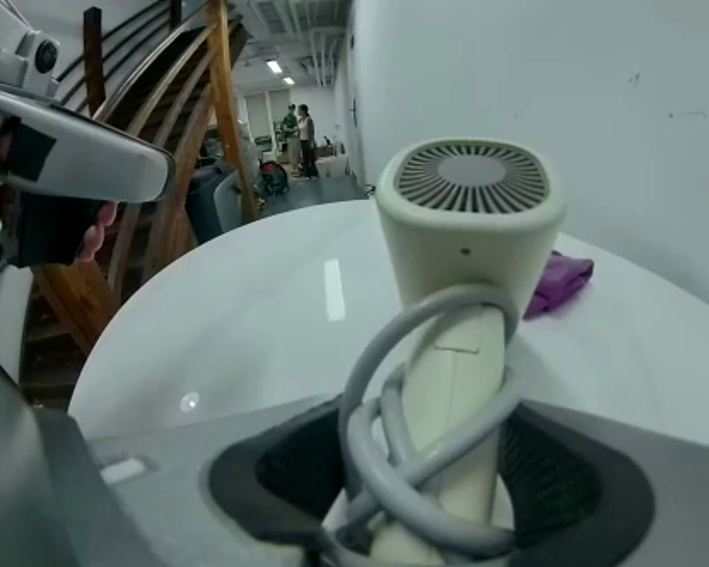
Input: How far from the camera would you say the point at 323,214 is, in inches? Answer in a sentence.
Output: The point at 323,214 is at a depth of 17.2in.
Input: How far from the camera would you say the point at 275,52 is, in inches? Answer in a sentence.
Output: The point at 275,52 is at a depth of 134.5in.
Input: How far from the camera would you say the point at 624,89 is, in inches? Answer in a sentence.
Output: The point at 624,89 is at a depth of 6.2in.
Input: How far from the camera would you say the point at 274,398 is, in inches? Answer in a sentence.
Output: The point at 274,398 is at a depth of 6.8in.
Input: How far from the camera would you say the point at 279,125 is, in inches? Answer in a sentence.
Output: The point at 279,125 is at a depth of 164.5in.
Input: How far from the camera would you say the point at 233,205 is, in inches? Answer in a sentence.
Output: The point at 233,205 is at a depth of 80.7in.
